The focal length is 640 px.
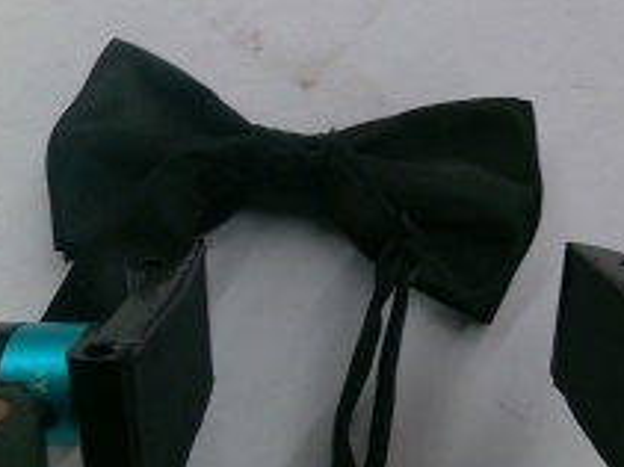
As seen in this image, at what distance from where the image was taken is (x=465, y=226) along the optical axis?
132mm

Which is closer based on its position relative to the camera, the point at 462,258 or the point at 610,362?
the point at 610,362

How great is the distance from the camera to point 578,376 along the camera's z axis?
0.310 feet

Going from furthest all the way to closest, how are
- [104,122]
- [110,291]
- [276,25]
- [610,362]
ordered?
[276,25], [104,122], [110,291], [610,362]

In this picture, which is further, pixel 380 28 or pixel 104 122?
pixel 380 28

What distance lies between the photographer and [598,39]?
16.3 centimetres

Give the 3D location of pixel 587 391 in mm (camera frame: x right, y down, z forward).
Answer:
(40, 23, 92)

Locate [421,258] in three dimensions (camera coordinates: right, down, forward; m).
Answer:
(0.023, 0.005, 0.132)

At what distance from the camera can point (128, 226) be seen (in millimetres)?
110

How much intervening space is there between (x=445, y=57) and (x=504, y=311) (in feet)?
0.212

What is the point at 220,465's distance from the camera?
4.87 inches

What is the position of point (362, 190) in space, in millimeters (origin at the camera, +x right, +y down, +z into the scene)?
(10, -9, 131)

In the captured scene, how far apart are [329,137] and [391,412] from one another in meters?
0.058

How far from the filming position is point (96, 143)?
12.7cm

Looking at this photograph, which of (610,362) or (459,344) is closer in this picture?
(610,362)

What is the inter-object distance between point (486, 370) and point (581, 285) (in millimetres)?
44

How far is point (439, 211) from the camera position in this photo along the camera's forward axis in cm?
13.1

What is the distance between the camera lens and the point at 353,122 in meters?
0.151

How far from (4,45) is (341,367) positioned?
0.109 meters

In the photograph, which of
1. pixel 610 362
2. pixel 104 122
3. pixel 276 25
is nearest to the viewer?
pixel 610 362

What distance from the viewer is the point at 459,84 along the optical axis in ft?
0.514

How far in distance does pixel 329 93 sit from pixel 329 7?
0.082 ft

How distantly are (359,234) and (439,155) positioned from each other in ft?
0.080
